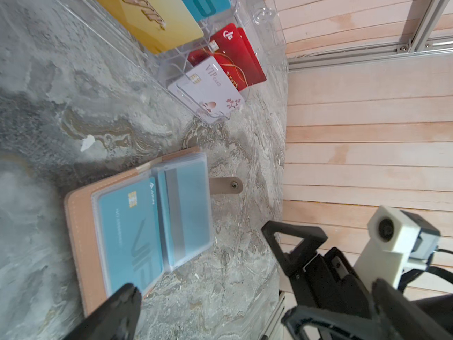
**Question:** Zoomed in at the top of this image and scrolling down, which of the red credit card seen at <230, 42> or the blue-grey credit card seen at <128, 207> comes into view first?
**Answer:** The red credit card

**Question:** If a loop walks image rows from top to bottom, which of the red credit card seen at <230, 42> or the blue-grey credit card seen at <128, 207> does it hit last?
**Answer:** The blue-grey credit card

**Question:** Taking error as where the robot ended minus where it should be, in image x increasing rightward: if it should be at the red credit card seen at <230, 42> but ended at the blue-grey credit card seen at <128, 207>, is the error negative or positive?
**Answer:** Negative

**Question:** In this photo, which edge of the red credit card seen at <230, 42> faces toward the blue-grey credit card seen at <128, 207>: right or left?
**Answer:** Left

